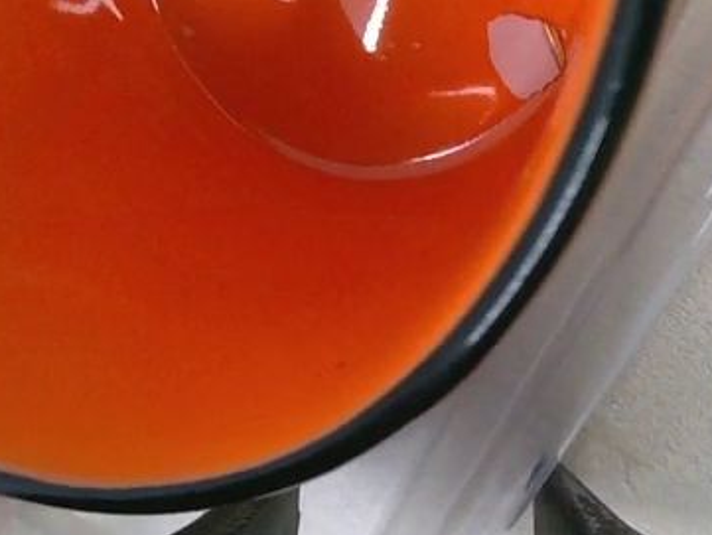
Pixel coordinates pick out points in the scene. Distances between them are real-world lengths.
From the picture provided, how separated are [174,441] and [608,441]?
0.09 m

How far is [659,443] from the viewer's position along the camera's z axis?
0.437 feet

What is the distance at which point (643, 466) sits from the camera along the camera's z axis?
0.14 m

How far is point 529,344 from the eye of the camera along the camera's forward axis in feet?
0.45

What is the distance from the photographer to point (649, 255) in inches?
4.86

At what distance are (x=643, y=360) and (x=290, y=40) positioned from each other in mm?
80

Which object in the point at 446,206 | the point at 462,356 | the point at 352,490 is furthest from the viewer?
the point at 352,490

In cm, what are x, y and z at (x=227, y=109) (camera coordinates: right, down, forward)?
(-2.2, -2.7, 14.0)

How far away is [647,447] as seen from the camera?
13.4 centimetres

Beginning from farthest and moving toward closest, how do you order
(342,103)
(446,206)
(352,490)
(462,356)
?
(352,490)
(342,103)
(446,206)
(462,356)

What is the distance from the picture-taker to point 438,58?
12.4 cm

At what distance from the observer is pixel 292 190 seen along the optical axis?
4.96 inches

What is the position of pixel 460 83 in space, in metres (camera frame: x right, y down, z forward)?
(0.017, -0.029, 0.125)

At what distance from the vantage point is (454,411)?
14.6cm

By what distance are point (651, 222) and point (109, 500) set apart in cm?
9.3

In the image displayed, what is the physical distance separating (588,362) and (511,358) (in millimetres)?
14

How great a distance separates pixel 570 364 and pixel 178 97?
81 millimetres

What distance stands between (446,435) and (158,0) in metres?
0.09

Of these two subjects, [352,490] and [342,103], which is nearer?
[342,103]

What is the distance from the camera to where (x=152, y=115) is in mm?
129

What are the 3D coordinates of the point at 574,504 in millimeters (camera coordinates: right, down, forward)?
(33, 36, 110)

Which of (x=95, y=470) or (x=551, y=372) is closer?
(x=95, y=470)

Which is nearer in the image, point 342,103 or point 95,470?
point 95,470
